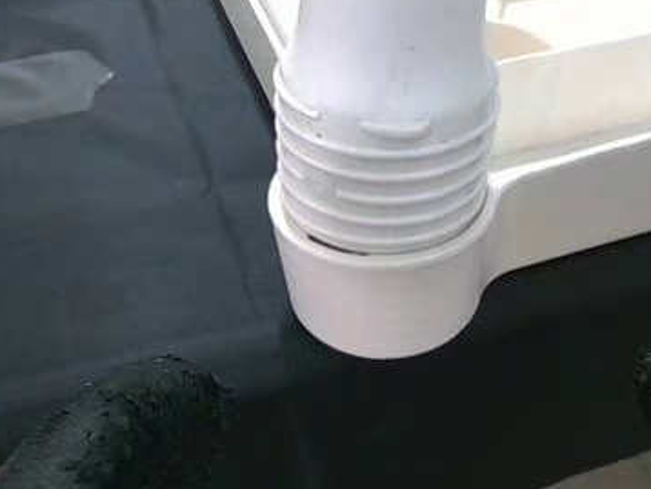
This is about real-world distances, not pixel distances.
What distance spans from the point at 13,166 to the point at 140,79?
0.068 meters

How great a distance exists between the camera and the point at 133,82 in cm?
31.9

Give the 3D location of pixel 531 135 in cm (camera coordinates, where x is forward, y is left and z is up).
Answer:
(23.0, -6.4, 3.4)

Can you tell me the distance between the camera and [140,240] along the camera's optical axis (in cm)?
24.1

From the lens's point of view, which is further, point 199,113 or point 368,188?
point 199,113

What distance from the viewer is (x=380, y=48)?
0.142 metres

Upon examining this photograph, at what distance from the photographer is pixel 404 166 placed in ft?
0.498

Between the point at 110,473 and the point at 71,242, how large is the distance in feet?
0.606

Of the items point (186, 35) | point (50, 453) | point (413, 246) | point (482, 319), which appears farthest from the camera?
point (186, 35)

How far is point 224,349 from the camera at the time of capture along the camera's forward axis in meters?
0.205

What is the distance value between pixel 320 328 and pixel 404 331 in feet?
0.077

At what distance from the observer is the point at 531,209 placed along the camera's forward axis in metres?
0.194

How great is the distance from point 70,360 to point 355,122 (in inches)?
4.24

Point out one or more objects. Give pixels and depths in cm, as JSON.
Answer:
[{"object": "corner socket", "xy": [380, 289], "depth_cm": 17.1}]

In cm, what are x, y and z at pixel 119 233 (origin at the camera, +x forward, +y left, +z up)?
(24.5, 6.4, 0.3)

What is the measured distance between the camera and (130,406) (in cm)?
7.9

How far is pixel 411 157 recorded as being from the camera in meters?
0.151

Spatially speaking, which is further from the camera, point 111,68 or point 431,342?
point 111,68
